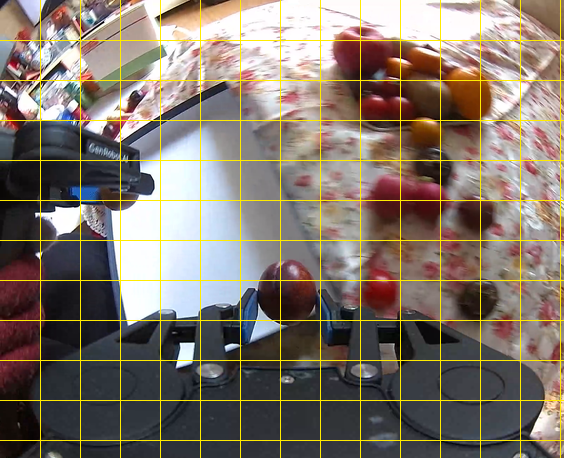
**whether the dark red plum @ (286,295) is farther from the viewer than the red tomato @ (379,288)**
no

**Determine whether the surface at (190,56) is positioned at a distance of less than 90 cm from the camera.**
yes

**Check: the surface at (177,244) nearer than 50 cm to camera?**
yes

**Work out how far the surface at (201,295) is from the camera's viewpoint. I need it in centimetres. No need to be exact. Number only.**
27

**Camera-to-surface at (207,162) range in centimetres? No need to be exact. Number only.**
33

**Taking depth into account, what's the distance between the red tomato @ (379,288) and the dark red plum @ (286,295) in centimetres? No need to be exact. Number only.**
12

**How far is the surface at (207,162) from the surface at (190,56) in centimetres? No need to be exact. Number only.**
34

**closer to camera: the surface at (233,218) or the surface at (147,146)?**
surface at (233,218)

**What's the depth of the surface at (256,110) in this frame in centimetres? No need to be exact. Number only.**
33

